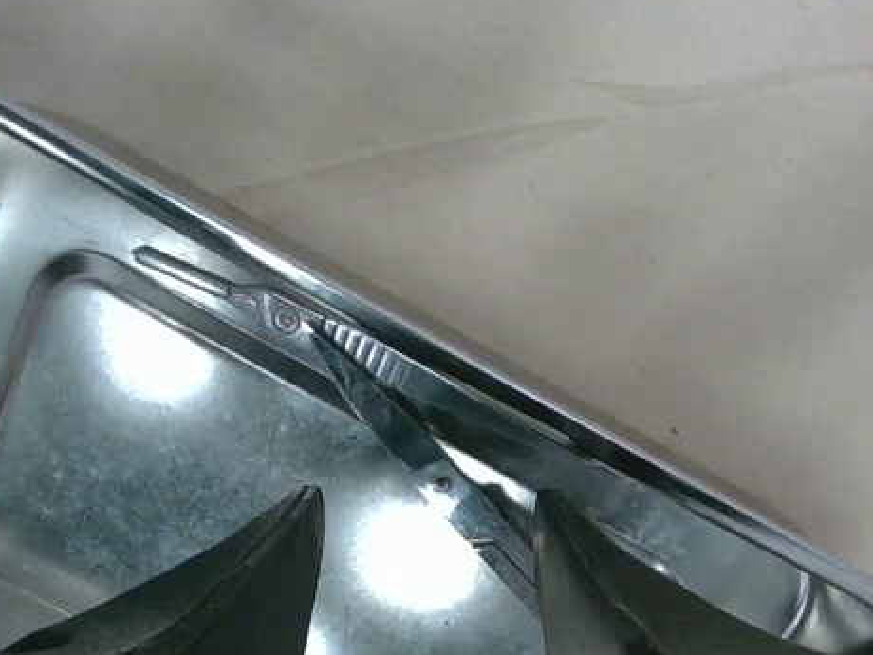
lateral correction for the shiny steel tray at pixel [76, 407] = Left
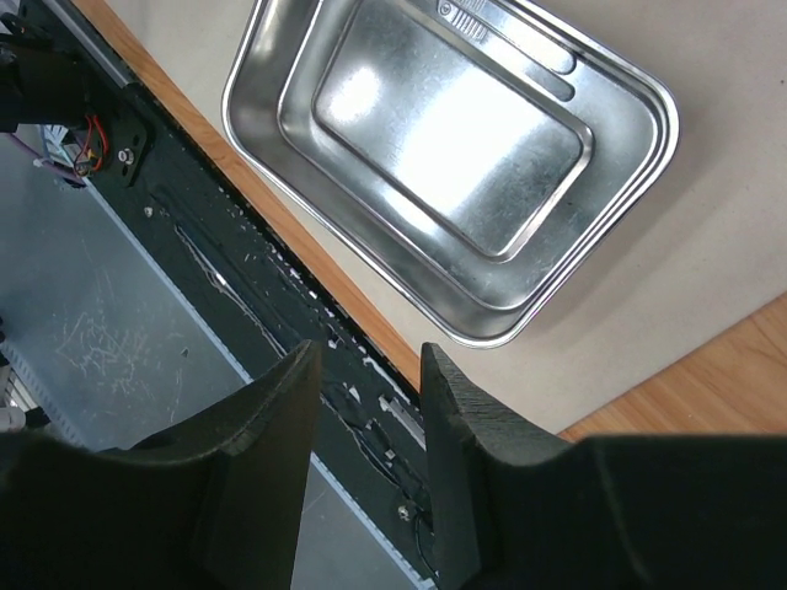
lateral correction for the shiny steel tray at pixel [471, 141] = Right
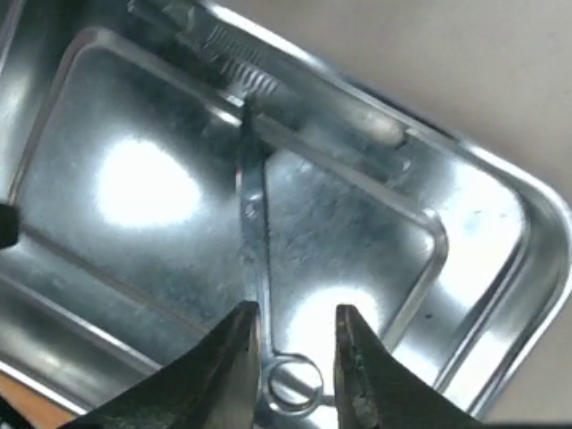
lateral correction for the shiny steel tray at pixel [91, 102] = Left
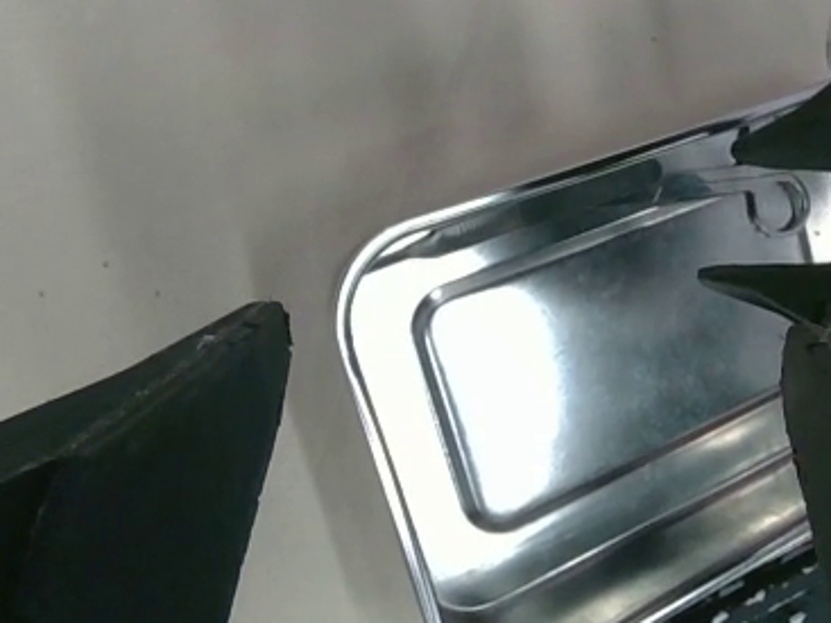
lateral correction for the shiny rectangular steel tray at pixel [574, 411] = Right
